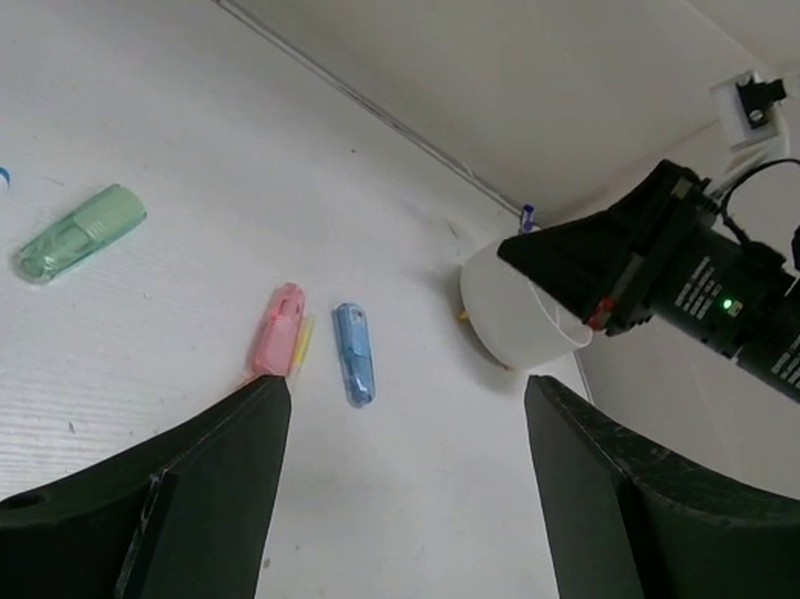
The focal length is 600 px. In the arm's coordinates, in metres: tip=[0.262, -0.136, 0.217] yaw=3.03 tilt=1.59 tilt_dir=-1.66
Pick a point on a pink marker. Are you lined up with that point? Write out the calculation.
Pink marker: at (287, 308)
Spot straight below the gripper: (46, 574)
Offset right in the image ~ 0.085 m
Offset up in the image ~ 0.206 m
Image right, in the arm's axes = (cos(yaw), sin(yaw)) = (cos(3.03), sin(3.03)) = (-0.994, 0.111)
Image up, in the arm's axes = (-sin(yaw), cos(yaw)) = (-0.111, -0.994)
Move = offset right * image right + offset up * image up = 0.085 * (-0.994, 0.111) + 0.206 * (-0.111, -0.994) = (-0.107, -0.195) m
Target = tip + move = (0.262, -0.136) + (-0.107, -0.195) = (0.155, -0.331) m
Distance to move = sqrt((-0.107)**2 + (-0.195)**2) = 0.222 m
Lined up (within 0.02 m)? 0.222 >= 0.02, so no
